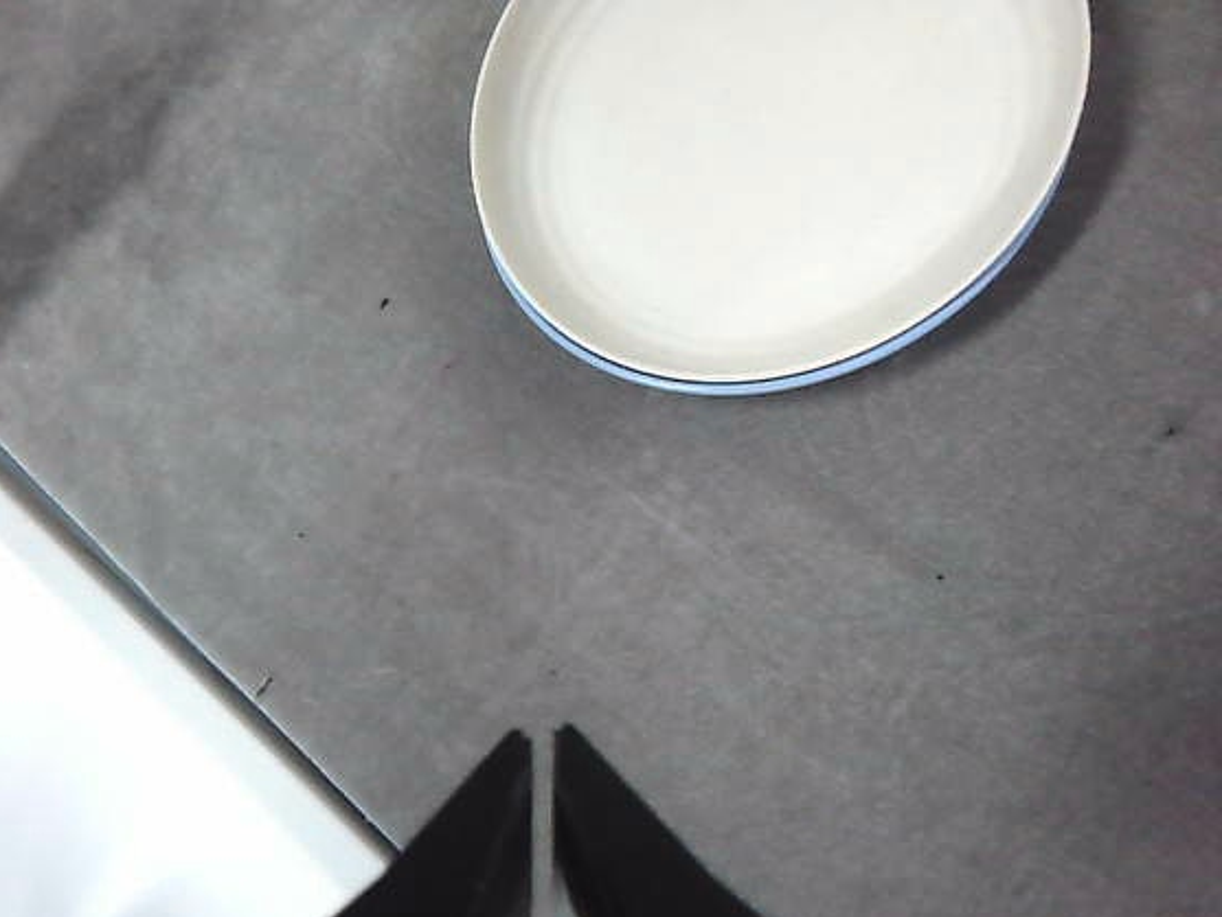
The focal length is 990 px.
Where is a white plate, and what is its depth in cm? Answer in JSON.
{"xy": [784, 178], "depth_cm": 34.7}
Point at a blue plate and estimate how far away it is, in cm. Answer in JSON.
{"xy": [817, 374], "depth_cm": 31.4}
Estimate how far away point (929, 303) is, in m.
0.30
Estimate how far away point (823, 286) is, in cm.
33.1
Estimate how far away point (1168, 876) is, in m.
0.27
